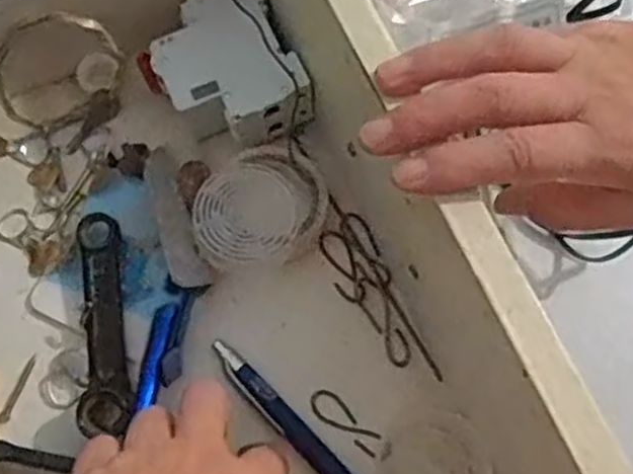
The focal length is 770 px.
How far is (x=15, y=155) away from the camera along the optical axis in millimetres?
402

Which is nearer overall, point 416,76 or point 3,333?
point 416,76

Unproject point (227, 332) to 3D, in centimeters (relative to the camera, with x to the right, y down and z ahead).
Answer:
(-4.4, 4.7, 37.7)

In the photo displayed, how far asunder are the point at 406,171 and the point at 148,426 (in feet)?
0.473

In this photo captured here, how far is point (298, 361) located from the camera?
0.376 metres

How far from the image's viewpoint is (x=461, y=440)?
1.177 feet

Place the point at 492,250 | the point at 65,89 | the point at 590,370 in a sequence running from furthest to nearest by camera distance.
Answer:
the point at 590,370 → the point at 65,89 → the point at 492,250

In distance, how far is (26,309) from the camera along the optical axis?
14.94 inches

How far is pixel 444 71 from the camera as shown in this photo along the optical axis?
28.6cm

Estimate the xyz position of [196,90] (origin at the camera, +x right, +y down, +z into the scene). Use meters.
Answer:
(-0.060, -0.073, 0.379)

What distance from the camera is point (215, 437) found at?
0.305 m

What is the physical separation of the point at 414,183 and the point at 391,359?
0.127 m

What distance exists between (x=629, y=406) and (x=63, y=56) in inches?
17.05

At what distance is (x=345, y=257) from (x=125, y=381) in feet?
0.410

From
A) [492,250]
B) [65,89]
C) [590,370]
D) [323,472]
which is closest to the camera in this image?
[492,250]

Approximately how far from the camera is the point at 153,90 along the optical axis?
1.319 feet

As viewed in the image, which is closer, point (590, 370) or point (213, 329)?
point (213, 329)

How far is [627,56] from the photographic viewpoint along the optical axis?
11.57 inches

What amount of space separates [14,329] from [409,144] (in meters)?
0.223

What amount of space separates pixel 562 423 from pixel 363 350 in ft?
0.440

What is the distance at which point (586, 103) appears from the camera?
283mm

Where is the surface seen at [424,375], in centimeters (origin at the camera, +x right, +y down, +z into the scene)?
(5.2, 6.6, 37.4)

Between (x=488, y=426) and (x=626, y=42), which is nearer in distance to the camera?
(x=626, y=42)
